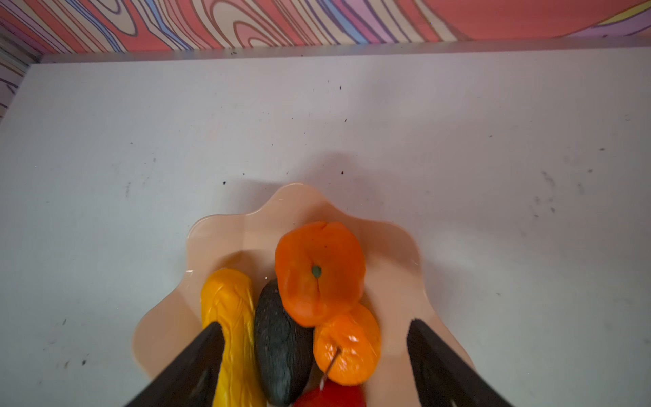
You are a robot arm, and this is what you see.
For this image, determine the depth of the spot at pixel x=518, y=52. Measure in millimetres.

272

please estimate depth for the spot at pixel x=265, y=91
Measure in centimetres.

31.9

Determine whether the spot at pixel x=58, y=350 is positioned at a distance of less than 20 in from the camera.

Yes.

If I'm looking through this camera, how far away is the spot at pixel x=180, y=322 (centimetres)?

20.8

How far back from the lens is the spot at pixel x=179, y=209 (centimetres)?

29.1

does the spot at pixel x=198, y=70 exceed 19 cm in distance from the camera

Yes.

